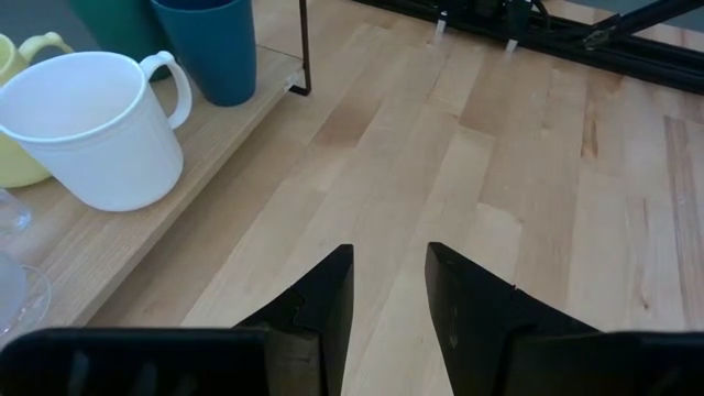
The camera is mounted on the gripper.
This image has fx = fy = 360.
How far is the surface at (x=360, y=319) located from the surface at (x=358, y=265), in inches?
1.9 inches.
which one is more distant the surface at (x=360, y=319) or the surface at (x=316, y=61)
The surface at (x=316, y=61).
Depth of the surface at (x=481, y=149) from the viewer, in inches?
16.2 inches.
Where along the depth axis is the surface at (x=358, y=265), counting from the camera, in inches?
12.5 inches.
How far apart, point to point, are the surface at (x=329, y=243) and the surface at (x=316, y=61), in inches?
11.3 inches.
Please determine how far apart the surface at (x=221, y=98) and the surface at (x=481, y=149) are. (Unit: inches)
11.3 inches.
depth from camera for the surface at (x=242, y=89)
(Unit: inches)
13.7 inches.
